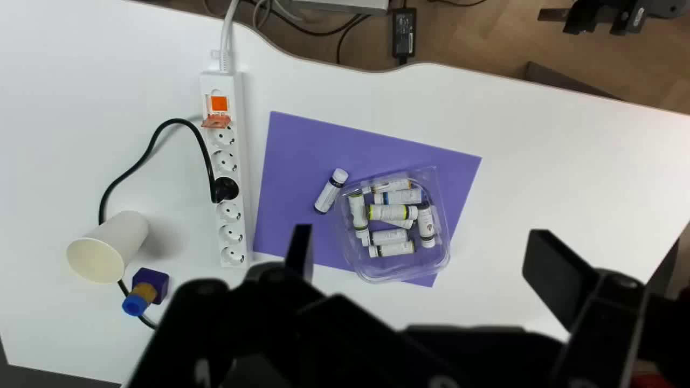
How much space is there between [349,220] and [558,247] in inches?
19.82

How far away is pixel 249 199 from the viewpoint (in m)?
0.645

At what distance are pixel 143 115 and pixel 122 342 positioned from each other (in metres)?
0.519

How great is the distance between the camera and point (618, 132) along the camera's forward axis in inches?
22.64

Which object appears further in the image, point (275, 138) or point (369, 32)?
point (369, 32)

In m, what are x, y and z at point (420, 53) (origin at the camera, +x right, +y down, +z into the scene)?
(0.231, -0.449, 1.249)

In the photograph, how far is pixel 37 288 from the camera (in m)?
0.775

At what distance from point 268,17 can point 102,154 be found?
2.632 feet

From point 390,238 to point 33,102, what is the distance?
584mm

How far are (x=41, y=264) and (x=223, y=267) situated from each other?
37.0 cm

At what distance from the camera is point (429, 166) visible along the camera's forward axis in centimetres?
61.0

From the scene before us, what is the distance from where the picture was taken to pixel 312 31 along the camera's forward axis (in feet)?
4.132

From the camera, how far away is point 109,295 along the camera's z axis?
774 millimetres

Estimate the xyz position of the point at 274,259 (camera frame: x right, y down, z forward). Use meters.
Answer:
(-0.131, 0.114, 0.709)

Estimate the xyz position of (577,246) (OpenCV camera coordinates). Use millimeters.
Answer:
(387, 84, 665)

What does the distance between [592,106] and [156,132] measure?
2.063 feet

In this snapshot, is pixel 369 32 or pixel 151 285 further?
pixel 369 32

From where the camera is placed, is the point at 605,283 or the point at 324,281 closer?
the point at 605,283

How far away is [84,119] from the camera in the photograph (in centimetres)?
60.6

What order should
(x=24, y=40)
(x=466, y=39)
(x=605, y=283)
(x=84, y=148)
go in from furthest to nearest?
(x=466, y=39), (x=84, y=148), (x=24, y=40), (x=605, y=283)

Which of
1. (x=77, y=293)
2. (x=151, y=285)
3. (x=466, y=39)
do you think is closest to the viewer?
(x=151, y=285)

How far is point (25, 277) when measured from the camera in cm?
76.4

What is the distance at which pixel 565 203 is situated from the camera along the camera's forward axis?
629mm
